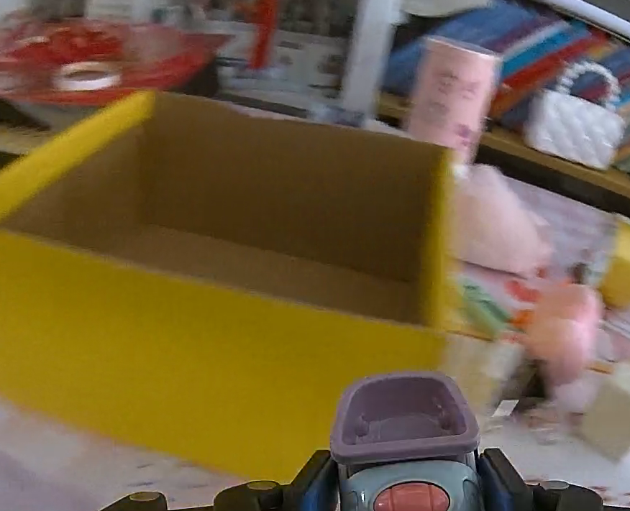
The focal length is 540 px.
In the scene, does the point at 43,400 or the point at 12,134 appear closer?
the point at 43,400

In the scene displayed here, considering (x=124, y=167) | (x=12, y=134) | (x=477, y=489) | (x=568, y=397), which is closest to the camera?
(x=477, y=489)

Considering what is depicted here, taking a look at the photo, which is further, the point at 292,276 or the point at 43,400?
the point at 292,276

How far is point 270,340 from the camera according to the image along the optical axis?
0.20m

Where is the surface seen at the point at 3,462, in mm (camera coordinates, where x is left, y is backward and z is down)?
(176, -243, 103)

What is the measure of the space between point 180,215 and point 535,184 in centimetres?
49.5

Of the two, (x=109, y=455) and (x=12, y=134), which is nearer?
(x=109, y=455)

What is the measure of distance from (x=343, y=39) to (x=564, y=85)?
0.38 metres

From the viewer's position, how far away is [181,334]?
8.31 inches

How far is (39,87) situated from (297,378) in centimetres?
56.9

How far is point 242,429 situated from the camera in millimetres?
236

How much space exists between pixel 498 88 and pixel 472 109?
188 mm

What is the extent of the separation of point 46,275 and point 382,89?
63.6 centimetres

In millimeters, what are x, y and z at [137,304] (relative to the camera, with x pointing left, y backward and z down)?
(72, -209, 18)

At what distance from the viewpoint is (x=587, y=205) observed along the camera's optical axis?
2.167ft

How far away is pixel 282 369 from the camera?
0.687 ft

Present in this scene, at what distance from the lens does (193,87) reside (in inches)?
27.96

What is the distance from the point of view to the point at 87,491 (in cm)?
23.9

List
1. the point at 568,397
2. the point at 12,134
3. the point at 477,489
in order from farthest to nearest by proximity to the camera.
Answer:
the point at 12,134
the point at 568,397
the point at 477,489

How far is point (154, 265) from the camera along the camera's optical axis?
409mm

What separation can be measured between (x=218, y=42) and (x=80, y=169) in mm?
488

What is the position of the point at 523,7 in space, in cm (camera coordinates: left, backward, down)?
(-27.5, -66.6, -36.4)

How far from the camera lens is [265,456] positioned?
0.799 feet
